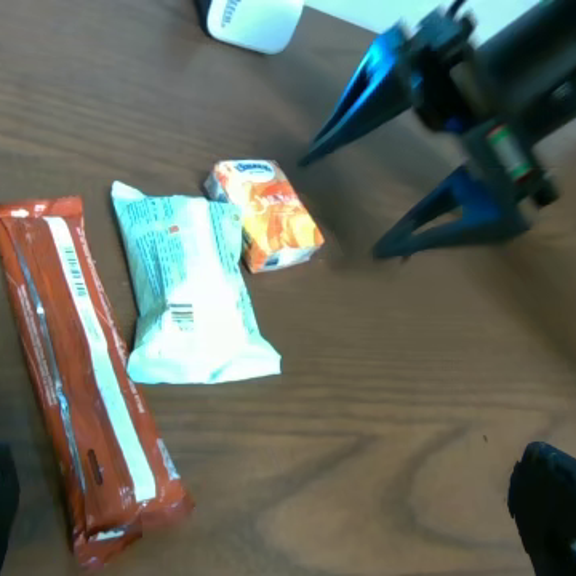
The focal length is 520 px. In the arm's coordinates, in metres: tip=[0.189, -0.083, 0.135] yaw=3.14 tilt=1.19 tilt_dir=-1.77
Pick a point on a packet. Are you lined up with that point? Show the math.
Packet: at (127, 496)
Spot straight below the gripper: below the image
Error right in the image ~ 0.006 m
Error up in the image ~ 0.033 m
Image right, in the arm's axes = (cos(yaw), sin(yaw)) = (cos(3.14), sin(3.14)) = (-1.000, 0.002)
Image up, in the arm's axes = (-sin(yaw), cos(yaw)) = (-0.002, -1.000)
Move = error right * image right + error up * image up = 0.006 * (-1.000, 0.002) + 0.033 * (-0.002, -1.000) = (-0.006, -0.033) m
Target = tip + move = (0.189, -0.083) + (-0.006, -0.033) = (0.183, -0.116) m
Length of the move = sqrt((-0.006)**2 + (-0.033)**2) = 0.034 m
Lined up (within 0.02 m)? 0.034 >= 0.02, so no
